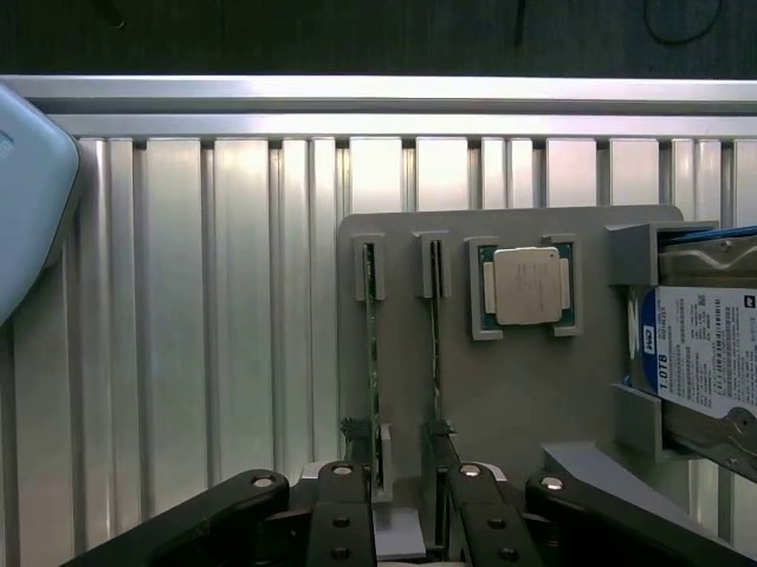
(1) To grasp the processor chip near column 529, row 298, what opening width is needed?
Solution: 3.8 centimetres
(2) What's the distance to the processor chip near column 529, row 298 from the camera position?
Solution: 26.1 centimetres
